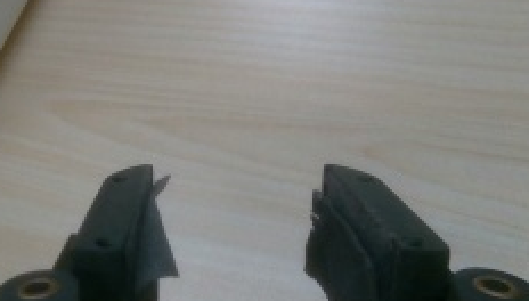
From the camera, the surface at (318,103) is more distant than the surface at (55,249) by 0.036 meters.
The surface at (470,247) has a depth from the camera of 0.187 meters.
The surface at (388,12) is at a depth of 0.254 meters.
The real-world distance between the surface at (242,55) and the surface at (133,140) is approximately 0.068 meters.
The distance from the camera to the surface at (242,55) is 0.243 meters.
